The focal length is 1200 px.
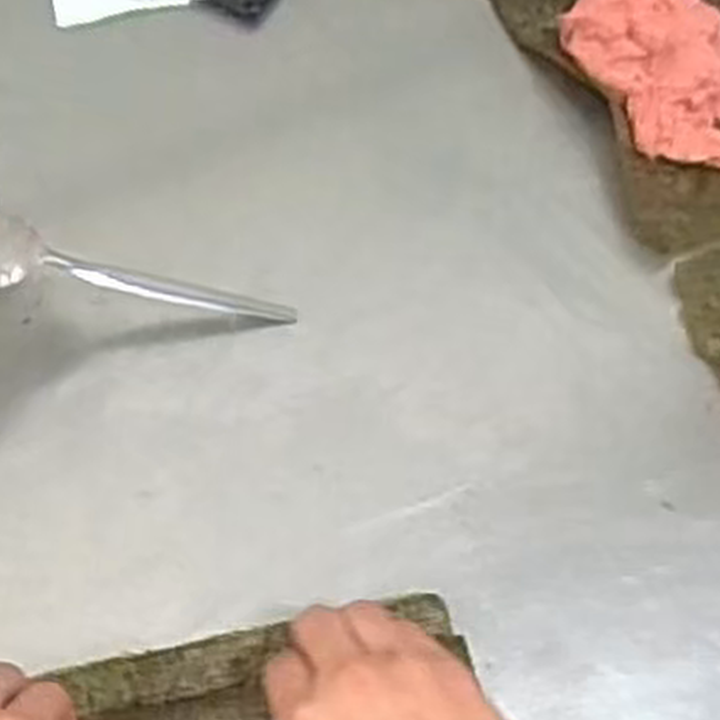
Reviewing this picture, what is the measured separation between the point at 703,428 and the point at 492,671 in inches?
5.55

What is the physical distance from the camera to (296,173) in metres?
0.584

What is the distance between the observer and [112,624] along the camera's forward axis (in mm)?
475

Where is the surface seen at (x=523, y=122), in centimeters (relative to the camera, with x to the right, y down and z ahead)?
(7.7, -11.2, 59.4)

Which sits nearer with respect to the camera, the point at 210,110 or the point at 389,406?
the point at 389,406

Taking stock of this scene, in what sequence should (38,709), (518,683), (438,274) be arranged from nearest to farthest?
(38,709)
(518,683)
(438,274)

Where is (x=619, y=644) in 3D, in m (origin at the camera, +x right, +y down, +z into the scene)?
(0.107, 0.118, 0.498)

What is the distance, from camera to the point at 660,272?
564 mm

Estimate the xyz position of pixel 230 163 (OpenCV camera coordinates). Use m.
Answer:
(-0.062, -0.094, 0.585)

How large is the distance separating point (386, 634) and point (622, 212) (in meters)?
0.247

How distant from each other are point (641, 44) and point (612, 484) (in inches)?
8.16

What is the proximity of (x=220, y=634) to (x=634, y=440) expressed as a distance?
7.74 inches

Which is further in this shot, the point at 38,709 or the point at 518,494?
the point at 518,494

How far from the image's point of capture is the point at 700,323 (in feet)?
1.816

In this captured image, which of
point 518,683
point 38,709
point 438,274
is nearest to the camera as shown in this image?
point 38,709

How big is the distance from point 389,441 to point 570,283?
0.365 ft

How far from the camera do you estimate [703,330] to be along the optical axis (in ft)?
1.809

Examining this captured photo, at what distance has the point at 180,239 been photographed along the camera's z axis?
0.557 m

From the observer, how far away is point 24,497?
505 mm

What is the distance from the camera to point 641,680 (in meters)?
0.491

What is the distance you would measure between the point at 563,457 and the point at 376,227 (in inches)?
5.46

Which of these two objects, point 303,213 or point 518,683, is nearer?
point 518,683

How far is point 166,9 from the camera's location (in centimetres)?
62.2
